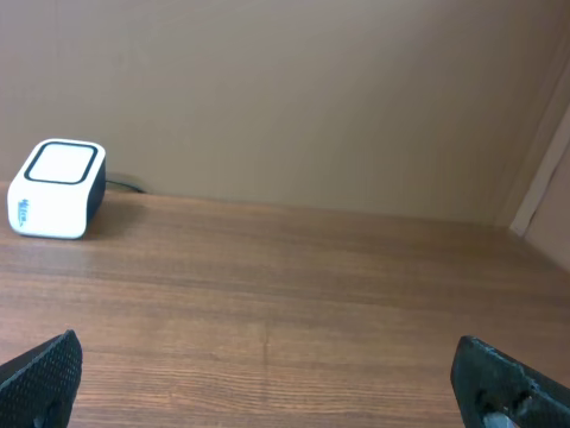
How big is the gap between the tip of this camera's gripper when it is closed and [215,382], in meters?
0.244

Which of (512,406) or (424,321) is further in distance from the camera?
(424,321)

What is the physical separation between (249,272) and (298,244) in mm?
108

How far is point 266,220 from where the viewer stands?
1.958 ft

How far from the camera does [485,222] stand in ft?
2.386

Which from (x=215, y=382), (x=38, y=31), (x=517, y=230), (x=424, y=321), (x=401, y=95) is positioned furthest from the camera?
(x=517, y=230)

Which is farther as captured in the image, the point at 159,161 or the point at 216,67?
the point at 159,161

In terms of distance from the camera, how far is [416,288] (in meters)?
0.491

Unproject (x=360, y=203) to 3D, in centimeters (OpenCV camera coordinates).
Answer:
(13.0, -1.8, 67.7)

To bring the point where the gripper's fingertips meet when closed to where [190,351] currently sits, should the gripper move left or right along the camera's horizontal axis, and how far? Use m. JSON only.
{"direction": "left", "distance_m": 0.079}

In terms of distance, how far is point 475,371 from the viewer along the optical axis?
8.7 centimetres

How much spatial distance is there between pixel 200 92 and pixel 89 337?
0.372 meters

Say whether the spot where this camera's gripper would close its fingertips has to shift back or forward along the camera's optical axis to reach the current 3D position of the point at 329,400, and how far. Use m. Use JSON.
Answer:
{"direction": "forward", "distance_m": 0.220}

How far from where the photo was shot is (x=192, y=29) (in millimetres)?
523

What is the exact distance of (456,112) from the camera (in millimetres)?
627

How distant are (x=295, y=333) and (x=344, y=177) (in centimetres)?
33.7

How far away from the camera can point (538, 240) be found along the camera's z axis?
67.6cm

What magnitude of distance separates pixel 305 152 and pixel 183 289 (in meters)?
0.312

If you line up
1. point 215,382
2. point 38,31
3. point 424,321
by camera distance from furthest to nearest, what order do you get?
point 38,31, point 424,321, point 215,382

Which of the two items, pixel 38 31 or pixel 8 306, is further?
pixel 38 31

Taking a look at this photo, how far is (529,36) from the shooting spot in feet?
1.936

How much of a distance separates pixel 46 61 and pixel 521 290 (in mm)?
721

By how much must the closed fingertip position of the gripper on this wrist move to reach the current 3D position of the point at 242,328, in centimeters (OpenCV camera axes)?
(-3.7, 7.6, 27.7)

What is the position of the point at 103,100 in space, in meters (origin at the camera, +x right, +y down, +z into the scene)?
(-0.264, -0.165, 0.547)

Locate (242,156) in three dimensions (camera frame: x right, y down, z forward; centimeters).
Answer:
(-6.8, -9.2, 61.2)

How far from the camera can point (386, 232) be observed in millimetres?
627

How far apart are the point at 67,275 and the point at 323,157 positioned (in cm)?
40.7
